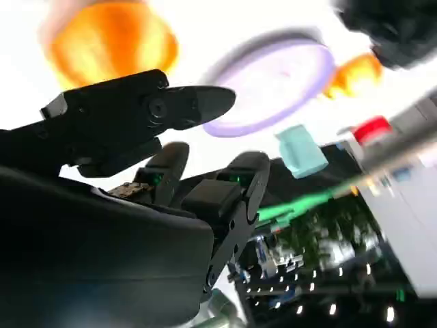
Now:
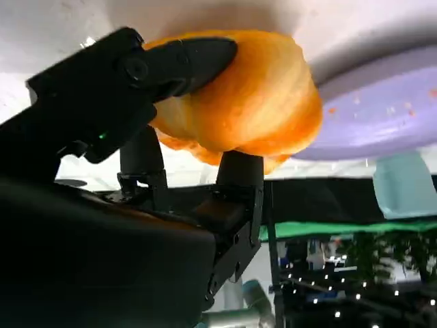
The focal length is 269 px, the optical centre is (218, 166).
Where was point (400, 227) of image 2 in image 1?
[317, 198]
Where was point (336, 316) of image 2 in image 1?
[298, 312]
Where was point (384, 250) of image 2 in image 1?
[320, 235]
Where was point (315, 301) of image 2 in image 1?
[277, 305]
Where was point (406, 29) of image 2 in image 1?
[255, 35]
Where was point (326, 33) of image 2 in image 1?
[214, 41]
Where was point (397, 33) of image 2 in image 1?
[251, 38]
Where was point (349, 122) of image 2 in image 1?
[247, 102]
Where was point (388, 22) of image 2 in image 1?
[244, 32]
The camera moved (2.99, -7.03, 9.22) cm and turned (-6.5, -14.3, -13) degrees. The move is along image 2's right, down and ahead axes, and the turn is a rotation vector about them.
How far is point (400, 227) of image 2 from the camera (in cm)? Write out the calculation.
Match in image 1: (317, 198)
Lens distortion: small
With the camera's turn undone = (317, 198) rotated by (6.5, 14.3, 13) degrees = (392, 202)
Shift in y = 202 - 227 = -25 px
Pixels from centre = 202 - 166 = 36 px
Depth = (focal length * move down - pixels from centre * move ahead) / shift = (269 * (-7.03) - 36 * 9.22) / (-25) = (-1891.07 - 331.92) / (-25) = -2222.99 / (-25) = 88.9 cm
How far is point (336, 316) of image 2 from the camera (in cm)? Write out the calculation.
Match in image 1: (298, 312)
Lens distortion: small
With the camera's turn undone = (298, 312) rotated by (6.5, 14.3, 13) degrees = (336, 308)
Shift in y = 308 - 316 = -8 px, too small to triangulate
Depth: about 451.9 cm
